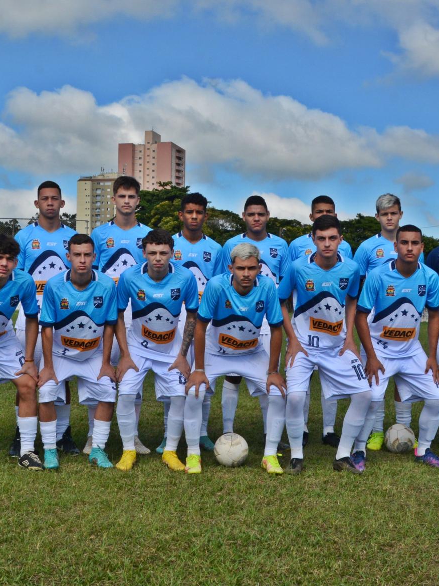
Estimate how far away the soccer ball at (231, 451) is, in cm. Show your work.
Opposite edges: (213, 449), (248, 449)
True size ≈ 29.4 cm
Size in the image = 248 - 213 = 35 px
Focal length ≈ 640 px
Distance from the camera = focal length × true size / size in the image = 640 × 29.4 / 35 = 537.6 cm
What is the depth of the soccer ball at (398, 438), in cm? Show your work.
Opposite edges: (384, 438), (415, 438)
True size ≈ 29.2 cm
Size in the image = 415 - 384 = 31 px
Distance from the camera = focal length × true size / size in the image = 640 × 29.2 / 31 = 602.8 cm
